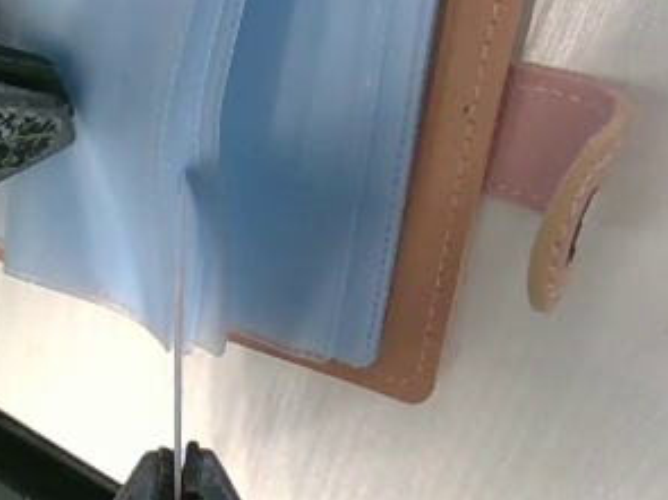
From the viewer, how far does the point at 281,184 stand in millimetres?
157

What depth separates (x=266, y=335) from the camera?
0.170 m

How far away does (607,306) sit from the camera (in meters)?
0.149

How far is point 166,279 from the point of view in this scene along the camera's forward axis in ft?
0.534

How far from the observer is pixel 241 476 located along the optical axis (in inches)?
7.63

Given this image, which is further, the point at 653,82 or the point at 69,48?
the point at 69,48

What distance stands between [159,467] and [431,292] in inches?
2.22

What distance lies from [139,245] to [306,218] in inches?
1.31

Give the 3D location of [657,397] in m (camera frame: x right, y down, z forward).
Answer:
(0.052, 0.024, 0.151)

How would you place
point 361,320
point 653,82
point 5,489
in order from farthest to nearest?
1. point 5,489
2. point 361,320
3. point 653,82

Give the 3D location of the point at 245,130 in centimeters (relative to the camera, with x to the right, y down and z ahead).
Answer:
(-1.6, -2.1, 15.6)

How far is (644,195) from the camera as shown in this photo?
0.465 feet

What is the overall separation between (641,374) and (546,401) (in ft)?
0.054

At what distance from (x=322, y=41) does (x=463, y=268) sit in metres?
0.044

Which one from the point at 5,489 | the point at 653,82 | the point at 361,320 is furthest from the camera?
the point at 5,489

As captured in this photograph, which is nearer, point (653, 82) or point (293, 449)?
point (653, 82)

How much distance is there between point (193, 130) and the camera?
0.149 metres

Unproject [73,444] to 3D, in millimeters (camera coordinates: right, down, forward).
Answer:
(-65, 49, 214)

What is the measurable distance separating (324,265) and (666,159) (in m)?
0.056

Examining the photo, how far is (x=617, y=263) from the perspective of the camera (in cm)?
14.7

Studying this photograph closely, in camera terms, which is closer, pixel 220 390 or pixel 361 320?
pixel 361 320

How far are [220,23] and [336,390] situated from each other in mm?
74

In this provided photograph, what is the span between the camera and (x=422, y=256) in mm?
154
